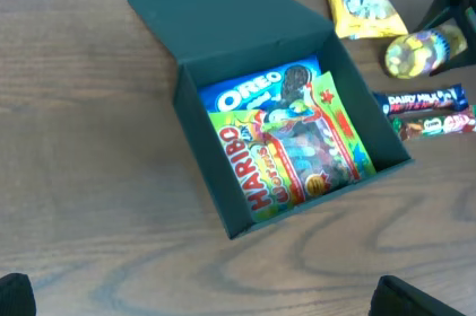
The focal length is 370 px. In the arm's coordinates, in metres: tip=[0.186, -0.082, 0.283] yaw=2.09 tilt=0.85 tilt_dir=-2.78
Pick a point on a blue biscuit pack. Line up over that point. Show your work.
Blue biscuit pack: pixel (268, 90)
Going straight down, the gripper lands at: (144, 306)
Error right in the picture ~ 0.131 m
Error up in the picture ~ 0.241 m
Picture right, in the arm's axes = (cos(yaw), sin(yaw)) = (cos(2.09), sin(2.09)) = (-0.496, 0.868)
Picture up, in the arm's axes = (-sin(yaw), cos(yaw)) = (-0.868, -0.496)
Move = error right * picture right + error up * picture up = 0.131 * (-0.496, 0.868) + 0.241 * (-0.868, -0.496) = (-0.274, -0.006) m
Target = tip + move = (0.186, -0.082) + (-0.274, -0.006) = (-0.088, -0.088) m
Distance to move = sqrt((-0.274)**2 + (-0.006)**2) = 0.274 m
Already lined up (within 0.02 m)? 0.274 >= 0.02, so no
